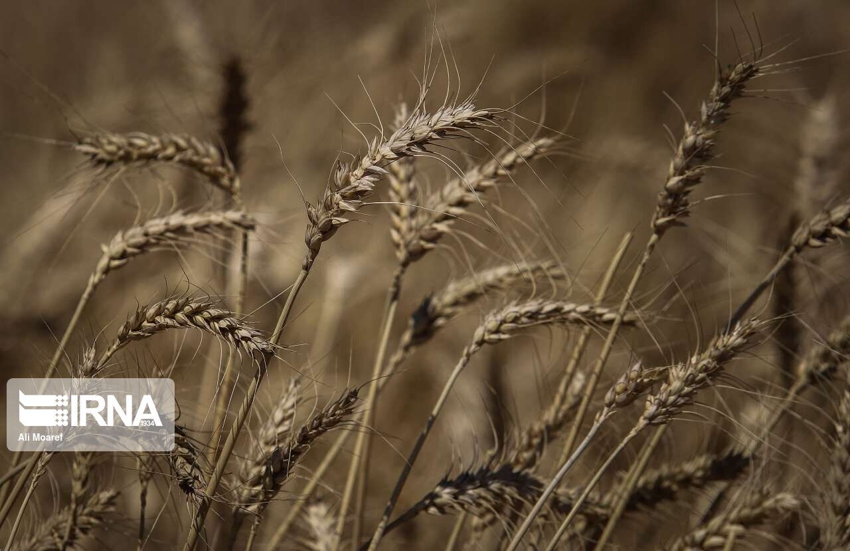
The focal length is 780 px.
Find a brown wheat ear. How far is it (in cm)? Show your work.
Pixel: (376, 161)
Edges: (305, 234), (468, 100)
Size in the image = √((468 − 305)² + (234 − 100)²) = 211 px
True size ≈ 7.7 cm
Distance = focal length × true size ÷ size in the image = 780 × 7.7 ÷ 211 = 28.5 cm
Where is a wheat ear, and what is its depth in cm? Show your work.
Pixel: (491, 495)
Edges: (387, 527), (599, 498)
Size in the image = √((599 − 387)² + (527 − 498)²) = 214 px
True size ≈ 9.5 cm
Distance = focal length × true size ÷ size in the image = 780 × 9.5 ÷ 214 = 34.6 cm
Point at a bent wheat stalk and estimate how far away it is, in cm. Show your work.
Pixel: (671, 207)
Edges: (512, 550), (743, 60)
Size in the image = √((743 − 512)² + (550 − 60)²) = 542 px
True size ≈ 24.1 cm
Distance = focal length × true size ÷ size in the image = 780 × 24.1 ÷ 542 = 34.7 cm
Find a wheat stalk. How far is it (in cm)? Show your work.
Pixel: (463, 197)
Edges: (397, 250), (545, 136)
Size in the image = √((545 − 397)² + (250 − 136)²) = 187 px
True size ≈ 9.5 cm
Distance = focal length × true size ÷ size in the image = 780 × 9.5 ÷ 187 = 39.6 cm
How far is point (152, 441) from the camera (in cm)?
30.9
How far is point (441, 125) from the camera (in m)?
0.28
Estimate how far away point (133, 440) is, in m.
0.31
